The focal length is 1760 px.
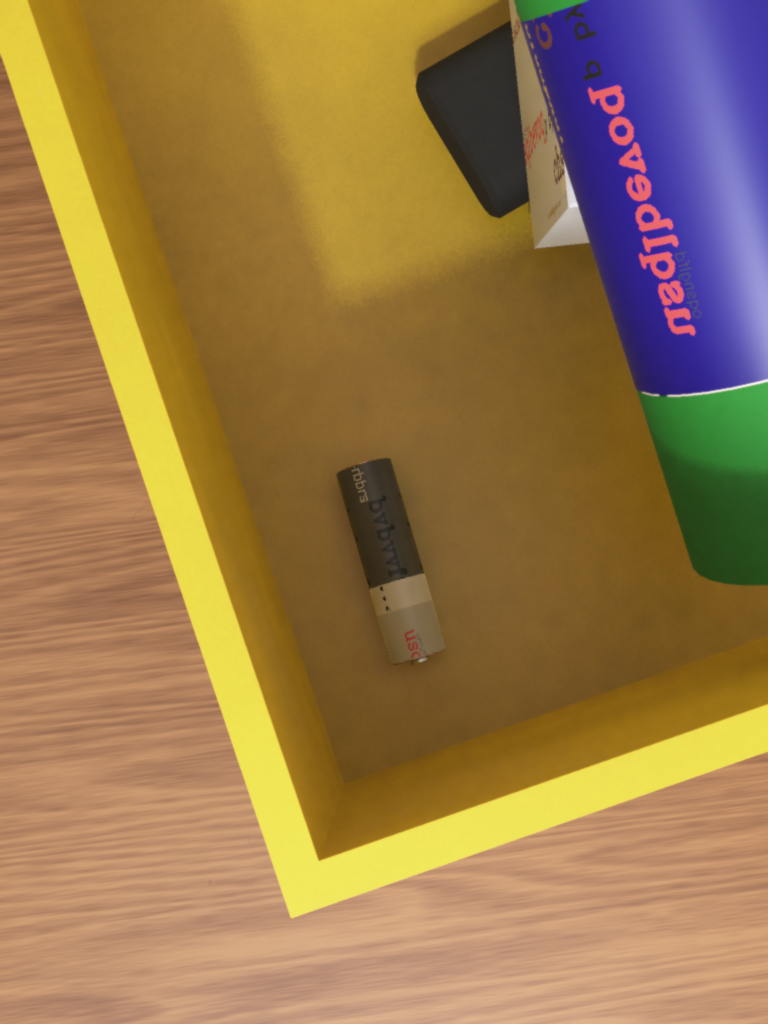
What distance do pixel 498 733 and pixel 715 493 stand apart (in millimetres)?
111

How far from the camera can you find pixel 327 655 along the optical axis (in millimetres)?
442

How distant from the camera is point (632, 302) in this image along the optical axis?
0.34m

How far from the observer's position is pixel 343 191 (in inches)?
17.80

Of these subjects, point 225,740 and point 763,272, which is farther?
point 225,740

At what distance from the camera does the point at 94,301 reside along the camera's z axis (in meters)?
0.28

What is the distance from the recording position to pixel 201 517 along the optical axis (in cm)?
27.8

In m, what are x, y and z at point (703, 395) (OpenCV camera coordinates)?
(0.060, -0.022, 0.331)

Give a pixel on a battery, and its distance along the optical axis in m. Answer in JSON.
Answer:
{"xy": [391, 561], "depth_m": 0.430}

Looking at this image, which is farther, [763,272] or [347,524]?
[347,524]

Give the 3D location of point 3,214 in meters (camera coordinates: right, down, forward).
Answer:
(-0.099, -0.077, 0.455)

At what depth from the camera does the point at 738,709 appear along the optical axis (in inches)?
11.16

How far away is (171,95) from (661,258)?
179mm

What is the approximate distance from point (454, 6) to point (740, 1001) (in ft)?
0.86

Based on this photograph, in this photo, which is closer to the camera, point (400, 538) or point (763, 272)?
point (763, 272)

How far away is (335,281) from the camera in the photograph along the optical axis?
1.477 ft

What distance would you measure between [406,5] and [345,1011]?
0.26 meters

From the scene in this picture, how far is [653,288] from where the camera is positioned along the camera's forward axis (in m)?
0.33
